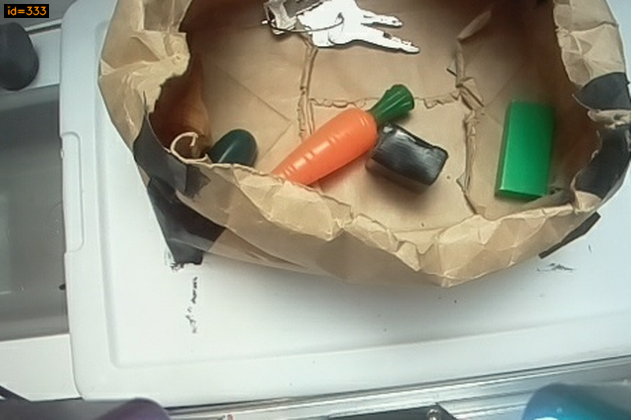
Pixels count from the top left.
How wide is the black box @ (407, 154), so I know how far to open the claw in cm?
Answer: 2.6 cm
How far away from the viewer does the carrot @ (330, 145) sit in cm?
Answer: 27.6 cm
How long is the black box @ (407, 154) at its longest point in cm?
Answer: 3.9 cm
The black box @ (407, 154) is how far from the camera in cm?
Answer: 25.4 cm
